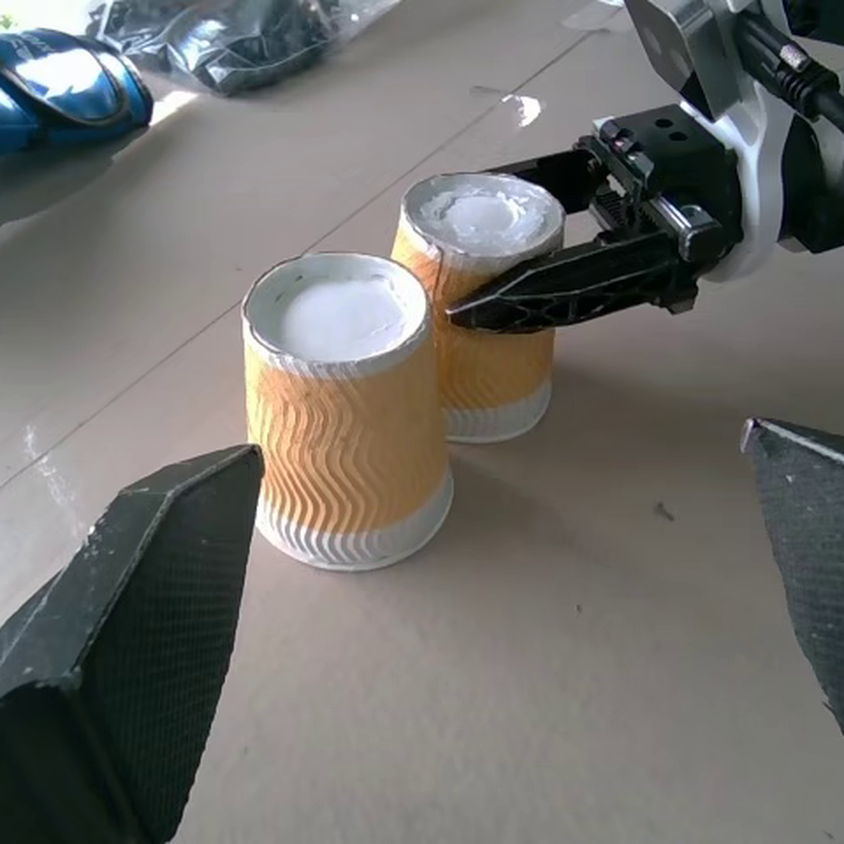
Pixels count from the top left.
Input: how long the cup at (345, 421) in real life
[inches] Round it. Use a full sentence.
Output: Measured along its longest side, the cup at (345, 421) is about 4in.
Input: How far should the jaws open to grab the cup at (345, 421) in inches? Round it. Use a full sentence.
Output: The cup at (345, 421) has a width of 2in.
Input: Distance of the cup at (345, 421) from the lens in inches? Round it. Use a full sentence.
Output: The z-distance from the camera to the cup at (345, 421) is 8in.
